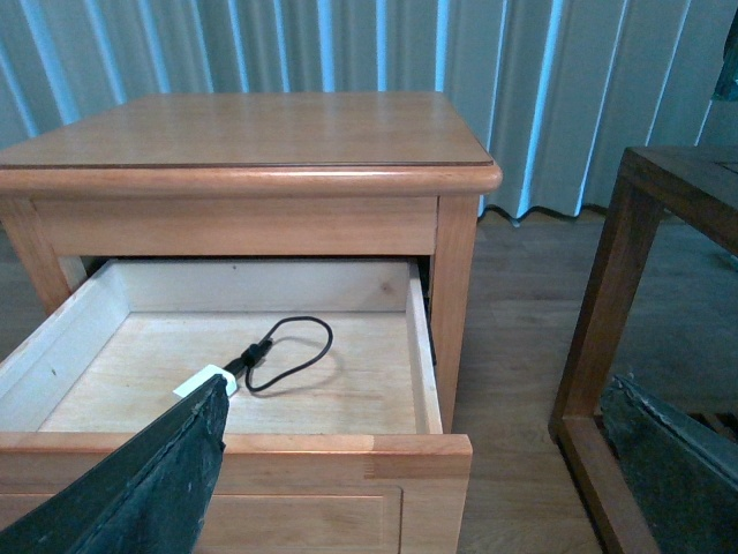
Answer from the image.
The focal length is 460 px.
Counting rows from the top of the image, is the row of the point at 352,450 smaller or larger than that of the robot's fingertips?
larger
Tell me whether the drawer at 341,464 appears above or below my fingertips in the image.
below
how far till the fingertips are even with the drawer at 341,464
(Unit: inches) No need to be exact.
4
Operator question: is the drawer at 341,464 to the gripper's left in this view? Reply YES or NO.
YES
